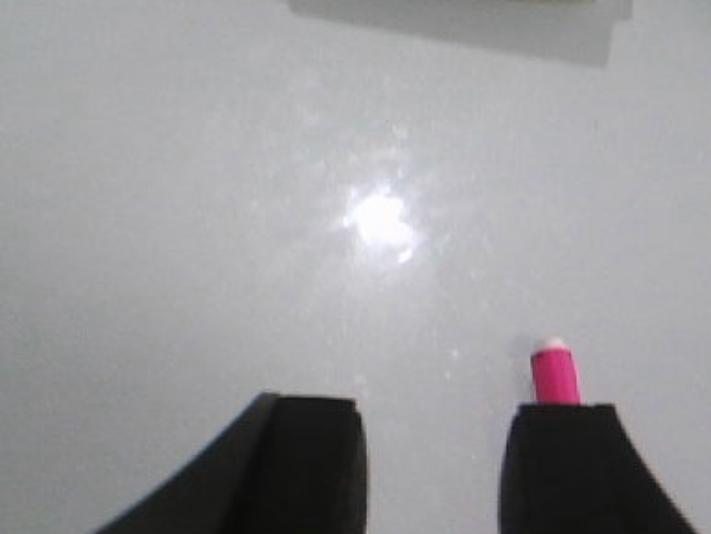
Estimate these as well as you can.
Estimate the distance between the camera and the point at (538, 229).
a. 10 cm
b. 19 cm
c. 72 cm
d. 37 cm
d. 37 cm
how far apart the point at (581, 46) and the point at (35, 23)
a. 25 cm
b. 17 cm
a. 25 cm
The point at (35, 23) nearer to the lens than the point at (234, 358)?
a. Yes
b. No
b. No
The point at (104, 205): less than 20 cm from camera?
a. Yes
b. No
b. No
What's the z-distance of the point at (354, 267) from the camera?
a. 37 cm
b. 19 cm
a. 37 cm
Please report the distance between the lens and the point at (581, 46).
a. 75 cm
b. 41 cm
b. 41 cm
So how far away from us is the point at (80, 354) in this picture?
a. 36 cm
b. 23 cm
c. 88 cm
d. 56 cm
a. 36 cm
